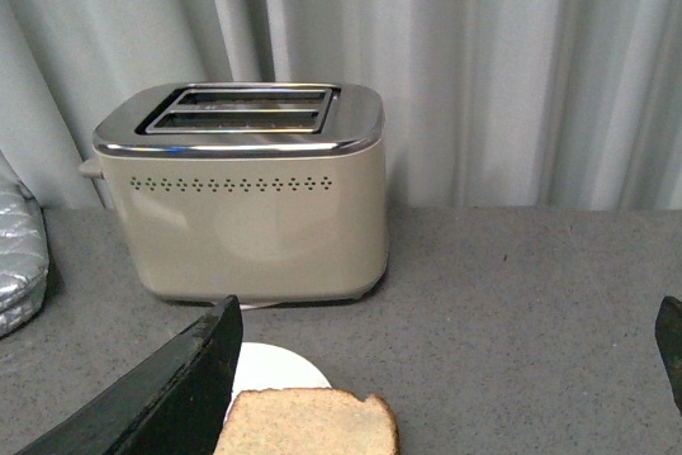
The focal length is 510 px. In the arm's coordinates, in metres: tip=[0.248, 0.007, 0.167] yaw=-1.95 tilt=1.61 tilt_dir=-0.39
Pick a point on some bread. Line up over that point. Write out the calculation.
Bread: at (290, 440)
Where the gripper would land: below the picture
Gap right in the picture ≈ -0.091 m
Gap up in the picture ≈ 0.159 m
Picture right, in the arm's axes = (cos(yaw), sin(yaw)) = (cos(-1.95), sin(-1.95)) = (-0.370, -0.929)
Picture up, in the arm's axes = (-sin(yaw), cos(yaw)) = (0.929, -0.370)
Move = gap right * picture right + gap up * picture up = -0.091 * (-0.370, -0.929) + 0.159 * (0.929, -0.370) = (0.181, 0.026) m
Target = tip + move = (0.248, 0.007) + (0.181, 0.026) = (0.429, 0.033) m
Distance to move = sqrt(0.181^2 + 0.026^2) = 0.183 m
Lined up before moving (within 0.02 m)? 0.183 >= 0.02, so no
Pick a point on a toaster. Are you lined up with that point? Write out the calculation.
Toaster: at (246, 184)
Where the gripper would land: below the picture
Gap right in the picture ≈ -0.136 m
Gap up in the picture ≈ 0.299 m
Picture right, in the arm's axes = (cos(yaw), sin(yaw)) = (cos(-1.95), sin(-1.95)) = (-0.370, -0.929)
Picture up, in the arm's axes = (-sin(yaw), cos(yaw)) = (0.929, -0.370)
Move = gap right * picture right + gap up * picture up = -0.136 * (-0.370, -0.929) + 0.299 * (0.929, -0.370) = (0.328, 0.016) m
Target = tip + move = (0.248, 0.007) + (0.328, 0.016) = (0.576, 0.023) m
Distance to move = sqrt(0.328^2 + 0.016^2) = 0.328 m
Lined up (within 0.02 m)? 0.328 >= 0.02, so no
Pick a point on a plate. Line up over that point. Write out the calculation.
Plate: at (265, 366)
Where the gripper would land: below the picture
Gap right in the picture ≈ -0.128 m
Gap up in the picture ≈ 0.235 m
Picture right, in the arm's axes = (cos(yaw), sin(yaw)) = (cos(-1.95), sin(-1.95)) = (-0.370, -0.929)
Picture up, in the arm's axes = (-sin(yaw), cos(yaw)) = (0.929, -0.370)
Move = gap right * picture right + gap up * picture up = -0.128 * (-0.370, -0.929) + 0.235 * (0.929, -0.370) = (0.266, 0.032) m
Target = tip + move = (0.248, 0.007) + (0.266, 0.032) = (0.514, 0.039) m
Distance to move = sqrt(0.266^2 + 0.032^2) = 0.268 m
Lined up before moving (within 0.02 m)? 0.268 >= 0.02, so no
